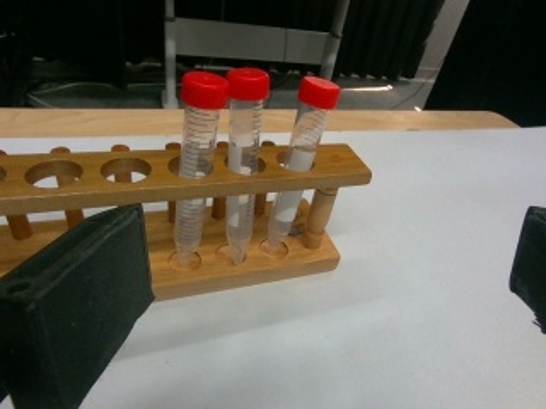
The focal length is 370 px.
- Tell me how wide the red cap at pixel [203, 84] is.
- 2.0 cm
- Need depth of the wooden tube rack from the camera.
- 17.2 cm
